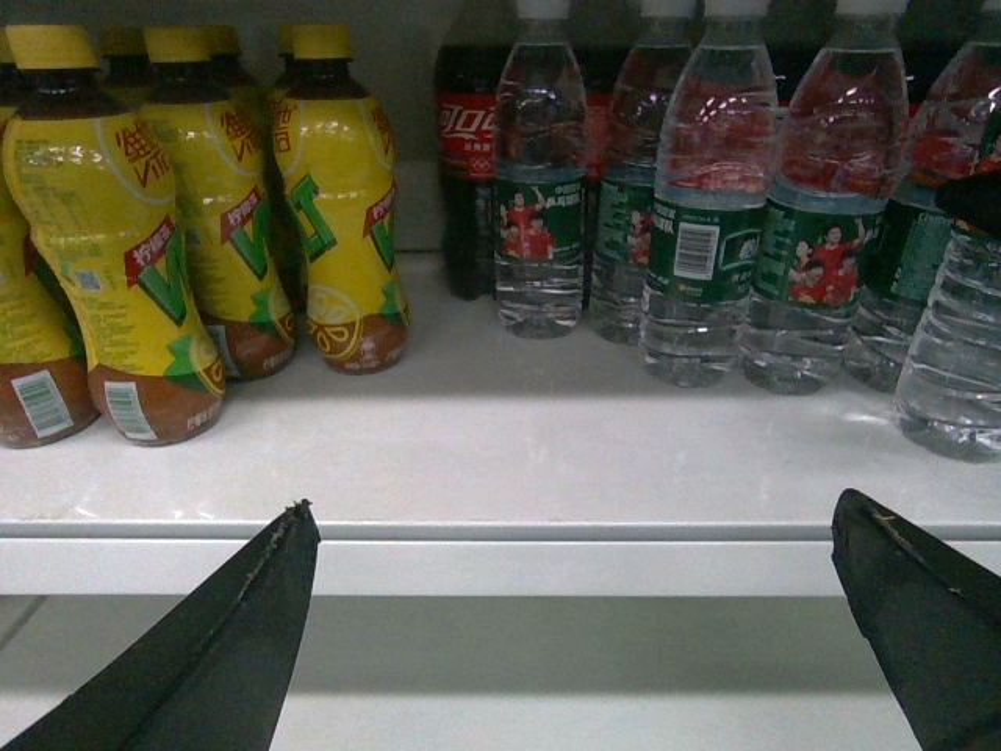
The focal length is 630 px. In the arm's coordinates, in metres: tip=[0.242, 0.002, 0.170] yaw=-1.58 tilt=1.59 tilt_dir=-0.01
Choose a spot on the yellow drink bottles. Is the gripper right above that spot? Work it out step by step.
Yellow drink bottles: at (346, 205)
Spot straight below the gripper: below the image
Offset right in the image ≈ -0.102 m
Offset up in the image ≈ 0.289 m
Image right, in the arm's axes = (cos(yaw), sin(yaw)) = (cos(-1.58), sin(-1.58)) = (-0.009, -1.000)
Image up, in the arm's axes = (-sin(yaw), cos(yaw)) = (1.000, -0.009)
Move = offset right · image right + offset up · image up = -0.102 · (-0.009, -1.000) + 0.289 · (1.000, -0.009) = (0.290, 0.099) m
Goal = tip + move = (0.242, 0.002) + (0.290, 0.099) = (0.532, 0.101) m
Length of the move = √(0.290² + 0.099²) = 0.306 m
Lined up (within 0.02 m)? 0.306 ≥ 0.02, so no
